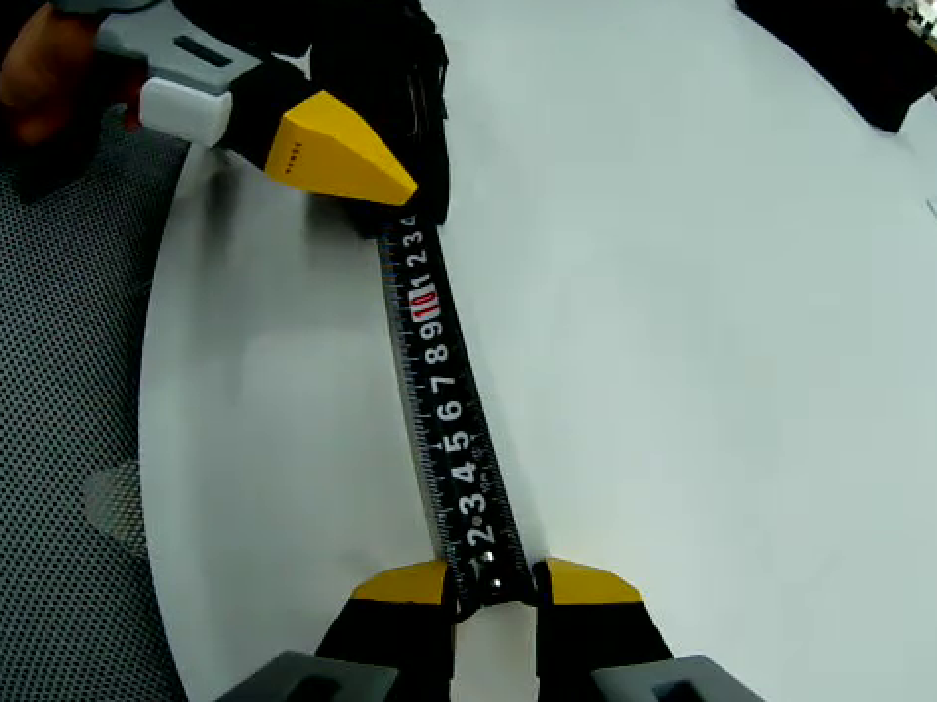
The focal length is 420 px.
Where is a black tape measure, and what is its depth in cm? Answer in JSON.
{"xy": [455, 457], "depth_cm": 11.7}
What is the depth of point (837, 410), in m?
0.144
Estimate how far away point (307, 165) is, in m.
0.113
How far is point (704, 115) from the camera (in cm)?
20.1
